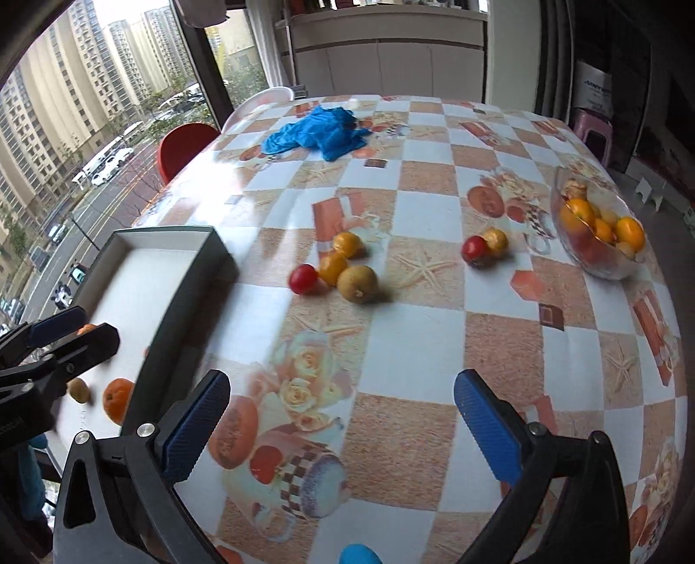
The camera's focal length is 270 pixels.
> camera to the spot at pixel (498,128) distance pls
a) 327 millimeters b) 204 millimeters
a
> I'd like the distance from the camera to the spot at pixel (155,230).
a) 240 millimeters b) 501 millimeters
a
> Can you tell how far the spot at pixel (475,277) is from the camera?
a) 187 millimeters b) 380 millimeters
a
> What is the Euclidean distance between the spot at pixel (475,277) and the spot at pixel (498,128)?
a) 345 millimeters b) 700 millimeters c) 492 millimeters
a
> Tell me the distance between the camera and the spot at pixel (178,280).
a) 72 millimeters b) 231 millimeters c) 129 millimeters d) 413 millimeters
b
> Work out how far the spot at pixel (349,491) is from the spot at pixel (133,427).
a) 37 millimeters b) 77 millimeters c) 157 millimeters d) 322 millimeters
c
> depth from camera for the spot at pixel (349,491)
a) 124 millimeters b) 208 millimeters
a
